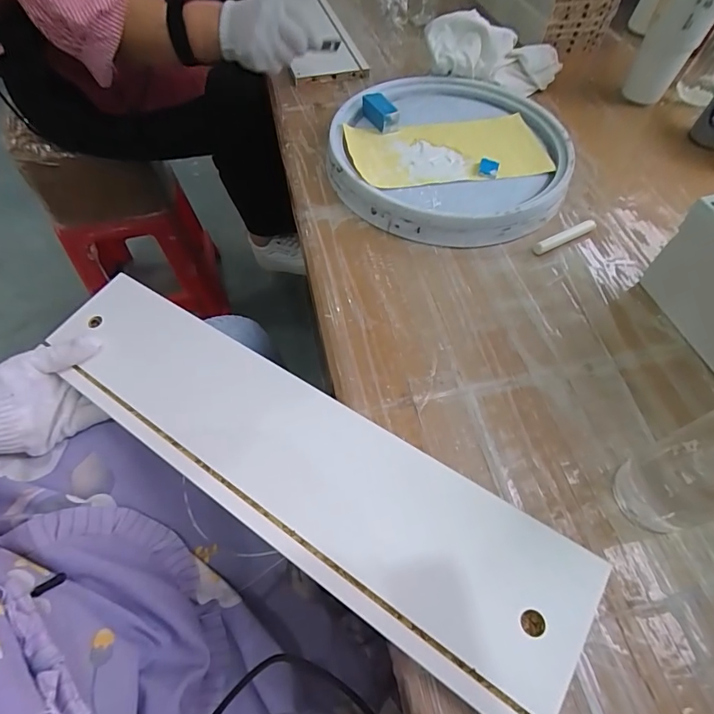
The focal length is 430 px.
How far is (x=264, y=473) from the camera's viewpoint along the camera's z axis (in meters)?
0.35

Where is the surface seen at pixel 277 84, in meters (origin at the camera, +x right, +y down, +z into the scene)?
(-0.115, -0.395, 0.616)

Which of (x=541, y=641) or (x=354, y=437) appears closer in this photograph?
(x=541, y=641)

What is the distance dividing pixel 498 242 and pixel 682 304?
19.0 centimetres

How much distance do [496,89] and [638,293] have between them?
15.56 inches

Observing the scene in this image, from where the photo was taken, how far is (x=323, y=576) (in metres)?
0.30

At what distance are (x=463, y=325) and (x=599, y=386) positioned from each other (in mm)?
135

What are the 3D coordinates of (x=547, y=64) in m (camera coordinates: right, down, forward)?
(0.294, -0.452, 0.657)

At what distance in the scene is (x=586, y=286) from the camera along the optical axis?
45.9cm

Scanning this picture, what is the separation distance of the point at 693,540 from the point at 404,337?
276mm

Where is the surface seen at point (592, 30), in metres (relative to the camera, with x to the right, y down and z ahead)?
(0.416, -0.577, 0.752)

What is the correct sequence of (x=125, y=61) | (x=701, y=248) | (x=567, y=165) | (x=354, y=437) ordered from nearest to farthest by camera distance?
(x=354, y=437)
(x=701, y=248)
(x=567, y=165)
(x=125, y=61)

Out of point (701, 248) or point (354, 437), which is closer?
point (354, 437)

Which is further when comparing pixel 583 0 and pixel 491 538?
pixel 583 0

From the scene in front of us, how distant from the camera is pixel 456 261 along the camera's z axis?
1.550 feet

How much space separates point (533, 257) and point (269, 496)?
1.232 ft

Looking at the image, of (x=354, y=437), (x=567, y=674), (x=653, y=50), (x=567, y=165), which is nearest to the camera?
(x=567, y=674)

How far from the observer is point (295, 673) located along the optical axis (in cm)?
37.6

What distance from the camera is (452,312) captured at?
0.43m

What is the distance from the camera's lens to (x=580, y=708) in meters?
0.27

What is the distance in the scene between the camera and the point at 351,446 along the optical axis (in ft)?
1.13

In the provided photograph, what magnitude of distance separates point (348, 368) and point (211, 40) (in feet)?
2.02

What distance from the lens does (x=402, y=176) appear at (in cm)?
51.8
